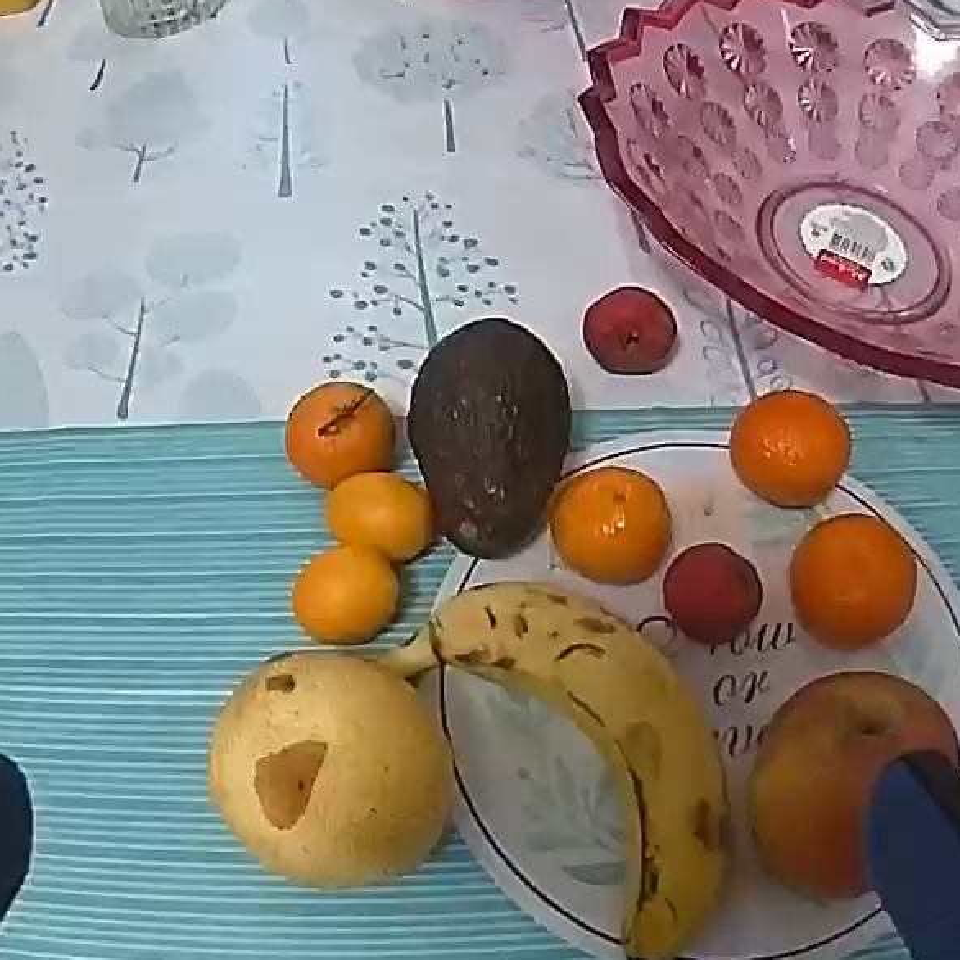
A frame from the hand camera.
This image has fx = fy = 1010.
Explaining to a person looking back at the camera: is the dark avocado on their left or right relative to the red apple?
Right.
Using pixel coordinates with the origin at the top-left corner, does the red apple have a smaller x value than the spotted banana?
No.
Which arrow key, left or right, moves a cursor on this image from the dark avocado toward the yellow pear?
Left.
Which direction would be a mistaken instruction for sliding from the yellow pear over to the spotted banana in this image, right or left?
Left.
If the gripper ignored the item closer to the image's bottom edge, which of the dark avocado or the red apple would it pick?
The dark avocado.
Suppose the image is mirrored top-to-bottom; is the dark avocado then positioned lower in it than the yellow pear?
Yes.
